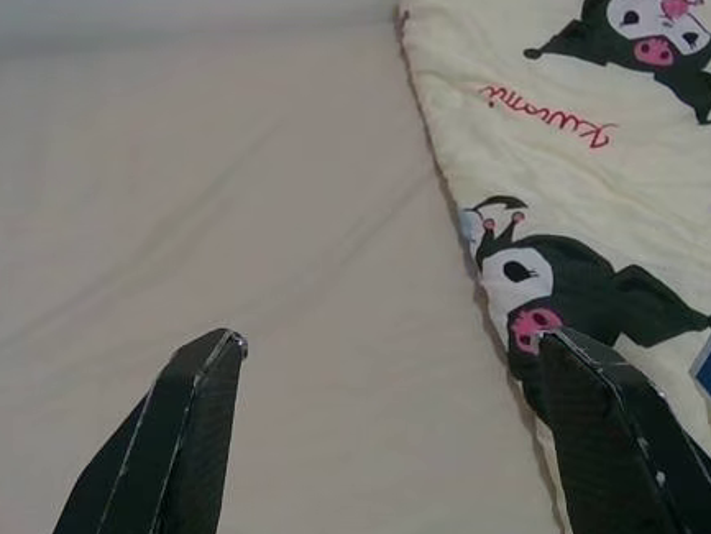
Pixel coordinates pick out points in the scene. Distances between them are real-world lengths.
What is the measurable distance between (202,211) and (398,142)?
228 mm

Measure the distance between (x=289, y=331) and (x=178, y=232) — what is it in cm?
16.9

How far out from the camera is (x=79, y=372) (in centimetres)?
55.9

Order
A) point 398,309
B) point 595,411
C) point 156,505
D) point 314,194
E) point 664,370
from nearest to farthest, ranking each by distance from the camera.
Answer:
point 156,505, point 595,411, point 664,370, point 398,309, point 314,194

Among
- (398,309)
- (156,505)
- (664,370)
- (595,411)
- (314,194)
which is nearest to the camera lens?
(156,505)

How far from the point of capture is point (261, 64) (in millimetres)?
843

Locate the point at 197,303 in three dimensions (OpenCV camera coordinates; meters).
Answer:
(-0.143, 0.033, 0.608)

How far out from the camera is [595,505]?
9.2 centimetres

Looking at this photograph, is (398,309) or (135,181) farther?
(135,181)

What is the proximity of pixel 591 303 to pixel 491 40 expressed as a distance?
1.262 ft

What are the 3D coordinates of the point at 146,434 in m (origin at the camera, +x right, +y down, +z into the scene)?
(-0.025, 0.020, 0.081)

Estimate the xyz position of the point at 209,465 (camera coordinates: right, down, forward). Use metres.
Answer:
(-0.020, 0.027, 0.091)

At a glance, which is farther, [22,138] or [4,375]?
[22,138]

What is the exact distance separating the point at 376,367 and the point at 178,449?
1.594ft

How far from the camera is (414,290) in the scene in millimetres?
611

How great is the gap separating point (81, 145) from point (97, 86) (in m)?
0.106

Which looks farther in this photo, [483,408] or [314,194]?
[314,194]

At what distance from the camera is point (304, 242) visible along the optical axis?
2.144 ft

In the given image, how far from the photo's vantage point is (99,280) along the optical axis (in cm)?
62.5

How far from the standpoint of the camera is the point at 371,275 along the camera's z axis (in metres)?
0.624

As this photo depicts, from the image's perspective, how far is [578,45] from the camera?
2.508 feet

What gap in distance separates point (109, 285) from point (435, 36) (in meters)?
0.468

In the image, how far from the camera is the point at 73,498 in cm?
7.3
